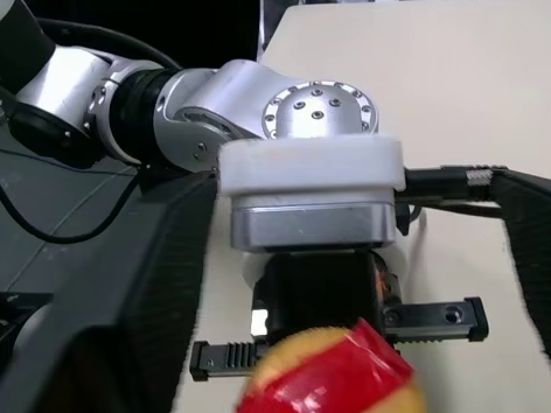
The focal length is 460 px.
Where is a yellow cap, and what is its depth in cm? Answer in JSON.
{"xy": [333, 379], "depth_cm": 8.2}
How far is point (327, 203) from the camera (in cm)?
11.8
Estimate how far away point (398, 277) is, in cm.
19.3
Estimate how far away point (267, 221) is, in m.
0.117
